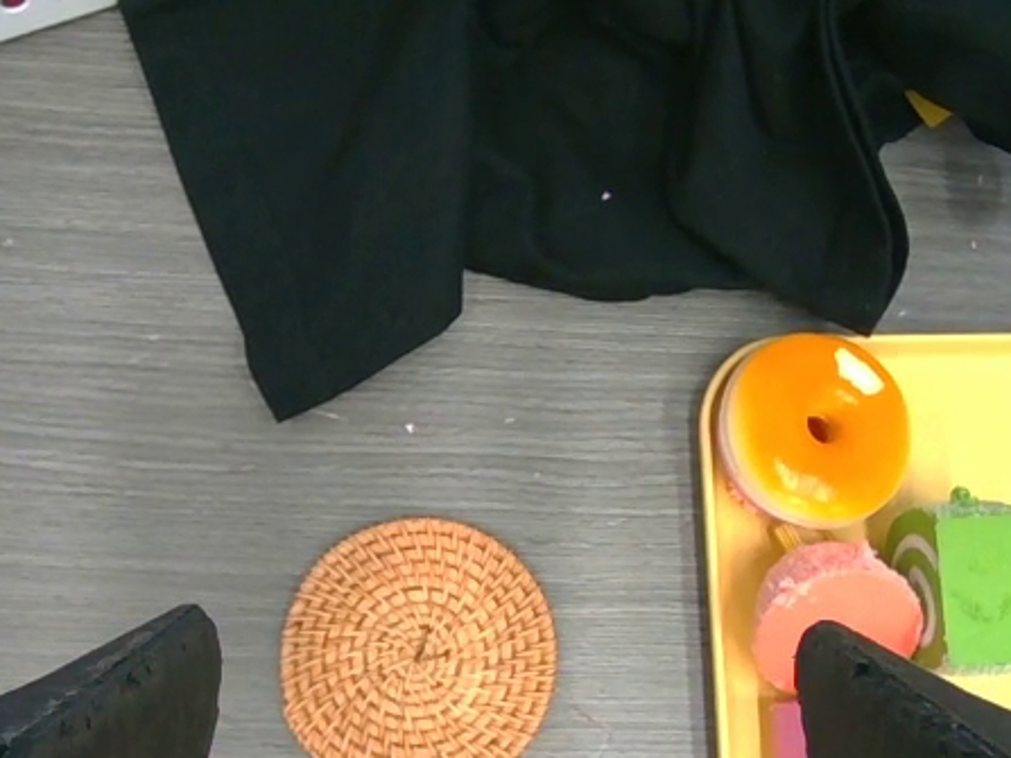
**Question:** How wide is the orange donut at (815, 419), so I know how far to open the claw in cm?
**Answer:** approx. 6.8 centimeters

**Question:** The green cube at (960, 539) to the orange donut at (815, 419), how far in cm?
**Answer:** approx. 6.3 centimeters

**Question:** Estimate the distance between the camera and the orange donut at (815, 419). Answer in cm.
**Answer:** approx. 34.4 centimeters

